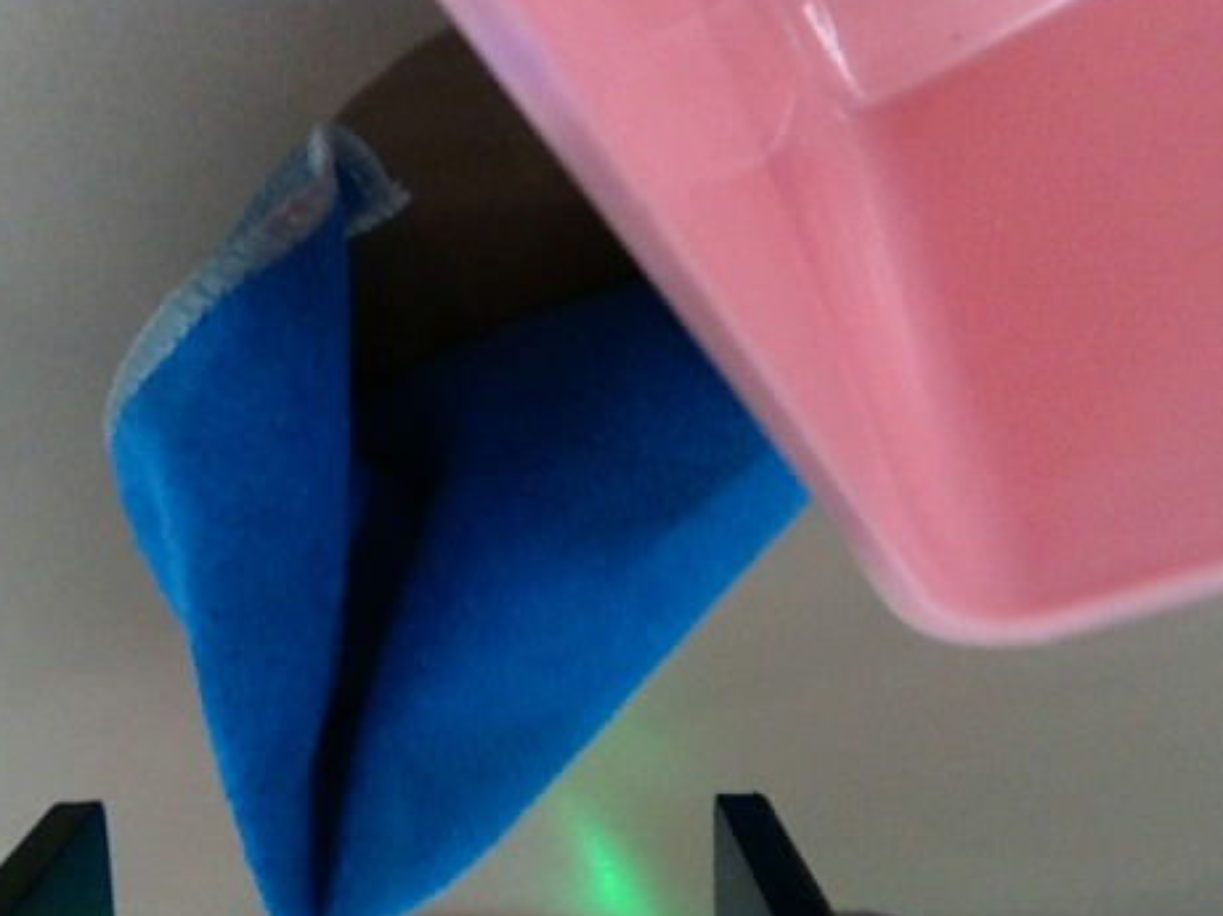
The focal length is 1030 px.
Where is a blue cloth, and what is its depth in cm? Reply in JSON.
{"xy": [420, 580], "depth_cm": 18.2}
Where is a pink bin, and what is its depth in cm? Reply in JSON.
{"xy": [935, 86], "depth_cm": 16.8}
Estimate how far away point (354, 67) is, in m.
0.18
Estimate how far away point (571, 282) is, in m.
0.21
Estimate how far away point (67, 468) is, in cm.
25.8
